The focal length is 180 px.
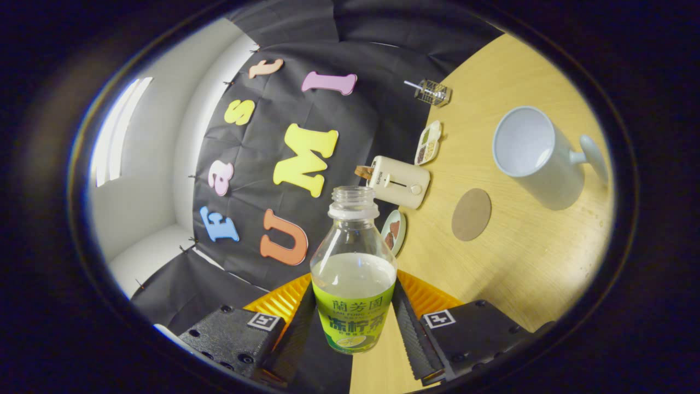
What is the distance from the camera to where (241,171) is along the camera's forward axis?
803 mm

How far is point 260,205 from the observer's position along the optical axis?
82.5cm

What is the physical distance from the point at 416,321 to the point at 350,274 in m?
0.050

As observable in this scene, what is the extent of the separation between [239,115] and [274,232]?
2.685 ft

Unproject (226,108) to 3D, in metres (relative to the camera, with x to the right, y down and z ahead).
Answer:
(-0.835, -0.691, 0.744)

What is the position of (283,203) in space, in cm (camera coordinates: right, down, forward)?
(-34.7, 1.8, 80.9)

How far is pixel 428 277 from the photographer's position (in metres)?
0.292

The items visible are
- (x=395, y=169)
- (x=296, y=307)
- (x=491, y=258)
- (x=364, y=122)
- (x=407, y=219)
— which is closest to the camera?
(x=296, y=307)

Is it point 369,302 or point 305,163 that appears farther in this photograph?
point 305,163

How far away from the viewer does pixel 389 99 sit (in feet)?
2.157

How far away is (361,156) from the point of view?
0.724 metres

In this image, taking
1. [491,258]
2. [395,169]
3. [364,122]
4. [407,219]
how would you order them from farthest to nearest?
[364,122] > [407,219] > [395,169] > [491,258]

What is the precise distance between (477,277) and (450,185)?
0.251m

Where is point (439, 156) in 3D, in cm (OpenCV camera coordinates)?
(24.4, -14.7, 45.2)

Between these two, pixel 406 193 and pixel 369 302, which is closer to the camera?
pixel 369 302

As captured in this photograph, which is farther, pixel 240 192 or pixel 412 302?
pixel 240 192

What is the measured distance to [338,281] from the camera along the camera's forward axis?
0.093m

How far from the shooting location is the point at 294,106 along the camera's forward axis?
0.716 metres

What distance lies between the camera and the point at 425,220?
1.360 ft

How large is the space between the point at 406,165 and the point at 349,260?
0.393 meters

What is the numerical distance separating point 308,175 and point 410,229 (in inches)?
20.53

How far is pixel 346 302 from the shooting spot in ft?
0.293

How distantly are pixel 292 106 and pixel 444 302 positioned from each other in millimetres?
950
